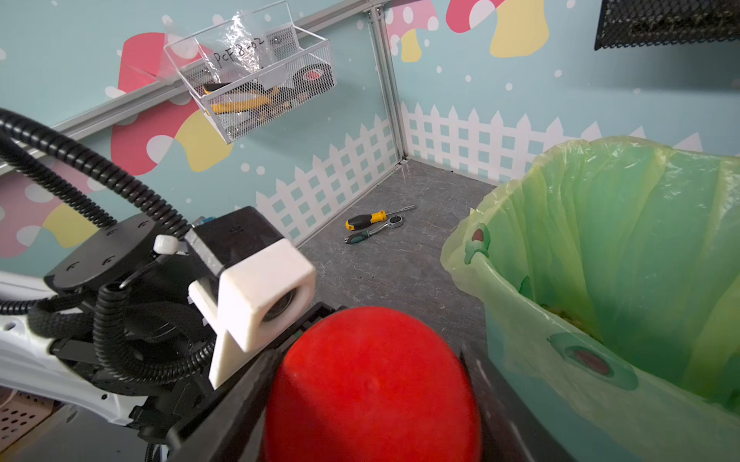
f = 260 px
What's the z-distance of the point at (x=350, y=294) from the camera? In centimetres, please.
55.1cm.
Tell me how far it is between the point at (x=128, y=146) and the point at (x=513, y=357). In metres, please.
0.680m.
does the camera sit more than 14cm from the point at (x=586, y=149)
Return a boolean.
True
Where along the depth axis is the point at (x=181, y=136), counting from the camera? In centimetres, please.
53.1cm.
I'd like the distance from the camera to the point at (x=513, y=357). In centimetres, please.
23.7cm.
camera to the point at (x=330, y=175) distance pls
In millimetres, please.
789mm.
